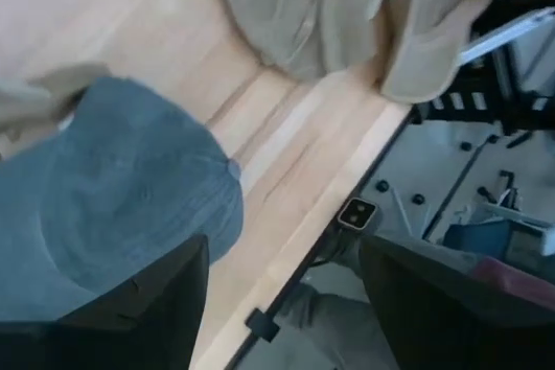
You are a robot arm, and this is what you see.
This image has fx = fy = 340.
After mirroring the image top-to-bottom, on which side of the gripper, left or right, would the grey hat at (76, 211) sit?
Left.

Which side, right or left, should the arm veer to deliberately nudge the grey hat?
Left.

